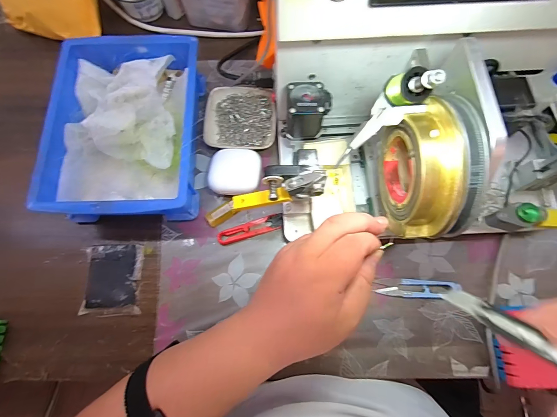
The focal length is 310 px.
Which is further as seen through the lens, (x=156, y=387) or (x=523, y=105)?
(x=523, y=105)

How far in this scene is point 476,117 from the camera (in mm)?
225

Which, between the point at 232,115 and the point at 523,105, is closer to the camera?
the point at 523,105

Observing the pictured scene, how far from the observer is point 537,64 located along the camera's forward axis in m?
0.36

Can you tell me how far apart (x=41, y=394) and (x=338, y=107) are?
46.49 inches

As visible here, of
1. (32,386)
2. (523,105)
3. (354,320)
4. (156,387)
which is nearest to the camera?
(354,320)

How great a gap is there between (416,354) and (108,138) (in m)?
0.45

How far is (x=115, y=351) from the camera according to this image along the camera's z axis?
371 millimetres

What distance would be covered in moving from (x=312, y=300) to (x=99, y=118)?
1.086 feet

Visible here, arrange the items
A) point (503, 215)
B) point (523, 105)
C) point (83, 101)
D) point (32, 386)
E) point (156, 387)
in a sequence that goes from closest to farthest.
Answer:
point (156, 387) → point (523, 105) → point (503, 215) → point (83, 101) → point (32, 386)

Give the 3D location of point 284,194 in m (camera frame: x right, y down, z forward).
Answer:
(0.006, -0.014, 0.319)

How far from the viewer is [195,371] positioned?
24.5 centimetres

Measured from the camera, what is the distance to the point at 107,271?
0.40 m

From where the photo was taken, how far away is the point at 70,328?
378 mm

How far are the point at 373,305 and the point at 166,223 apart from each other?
28.8cm

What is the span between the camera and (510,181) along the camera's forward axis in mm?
402

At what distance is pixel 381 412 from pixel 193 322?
225 millimetres

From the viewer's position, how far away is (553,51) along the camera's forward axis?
35.1cm

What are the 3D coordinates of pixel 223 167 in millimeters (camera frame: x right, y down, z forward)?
(-73, -53, 407)

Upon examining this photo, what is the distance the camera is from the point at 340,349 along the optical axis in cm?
37.1

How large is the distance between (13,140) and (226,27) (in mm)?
375

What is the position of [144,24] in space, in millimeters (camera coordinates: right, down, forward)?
(-218, -300, 509)

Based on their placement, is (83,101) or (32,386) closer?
(83,101)
